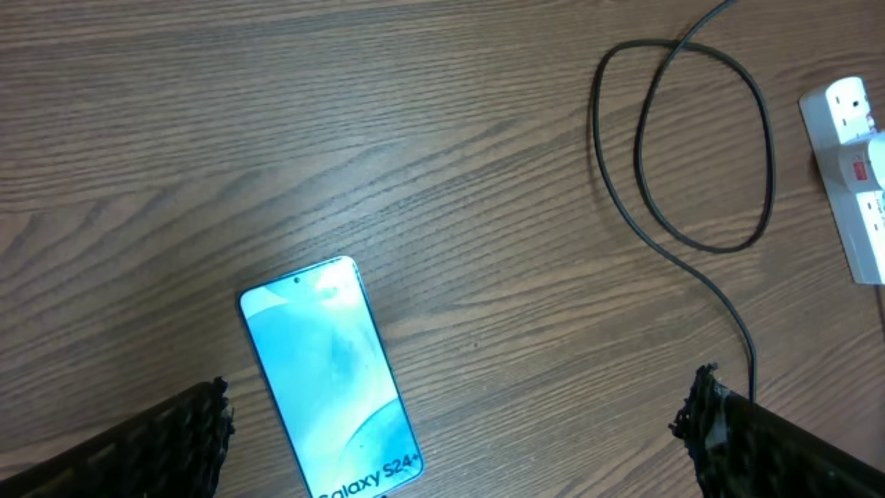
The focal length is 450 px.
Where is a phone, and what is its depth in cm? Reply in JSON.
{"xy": [311, 327], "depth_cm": 28.3}
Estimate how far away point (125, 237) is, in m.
0.259
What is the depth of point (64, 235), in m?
0.250
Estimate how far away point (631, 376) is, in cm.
37.0
